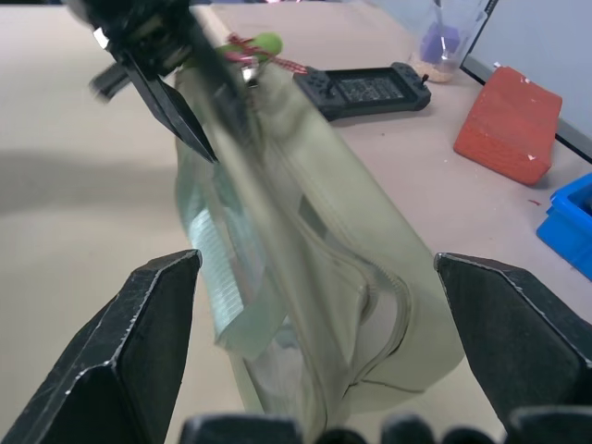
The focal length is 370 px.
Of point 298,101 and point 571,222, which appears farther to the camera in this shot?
point 571,222

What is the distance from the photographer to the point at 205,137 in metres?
0.205

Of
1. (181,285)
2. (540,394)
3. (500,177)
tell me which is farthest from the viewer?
(500,177)

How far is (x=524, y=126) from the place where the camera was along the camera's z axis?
0.514 meters

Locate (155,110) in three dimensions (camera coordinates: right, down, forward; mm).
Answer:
(-80, -66, 213)

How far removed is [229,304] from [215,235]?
0.046m

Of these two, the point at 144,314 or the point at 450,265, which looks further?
the point at 450,265

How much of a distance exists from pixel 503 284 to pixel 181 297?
7.0cm

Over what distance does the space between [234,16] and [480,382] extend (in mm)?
749

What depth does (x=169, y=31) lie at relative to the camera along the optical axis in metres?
0.205

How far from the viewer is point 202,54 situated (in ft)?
0.681

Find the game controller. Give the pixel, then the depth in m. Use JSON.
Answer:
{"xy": [365, 85], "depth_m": 0.531}

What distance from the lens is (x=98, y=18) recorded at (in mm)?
195

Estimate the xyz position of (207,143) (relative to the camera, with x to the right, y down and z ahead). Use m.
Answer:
(-0.048, -0.045, 0.204)

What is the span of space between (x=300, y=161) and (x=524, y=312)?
0.458ft

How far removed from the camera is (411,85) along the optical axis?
0.546 metres

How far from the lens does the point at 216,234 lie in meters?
0.234

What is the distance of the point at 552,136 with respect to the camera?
512mm
